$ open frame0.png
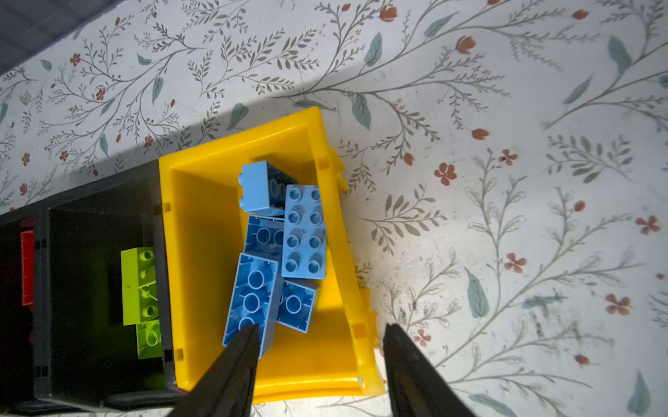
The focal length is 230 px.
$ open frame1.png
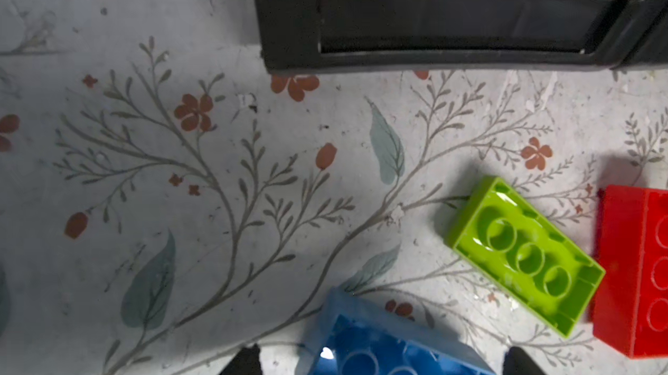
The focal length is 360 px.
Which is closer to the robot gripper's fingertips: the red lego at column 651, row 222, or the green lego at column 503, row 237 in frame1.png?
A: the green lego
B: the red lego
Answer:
A
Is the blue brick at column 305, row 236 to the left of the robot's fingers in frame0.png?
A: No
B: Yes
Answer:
B
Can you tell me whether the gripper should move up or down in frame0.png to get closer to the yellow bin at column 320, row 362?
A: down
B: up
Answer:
A
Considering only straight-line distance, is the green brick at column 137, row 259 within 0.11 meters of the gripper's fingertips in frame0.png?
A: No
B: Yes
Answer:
A
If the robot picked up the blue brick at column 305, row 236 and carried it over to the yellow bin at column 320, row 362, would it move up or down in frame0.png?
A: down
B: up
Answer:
A
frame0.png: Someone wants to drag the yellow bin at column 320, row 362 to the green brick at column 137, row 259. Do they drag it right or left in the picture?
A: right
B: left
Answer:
B
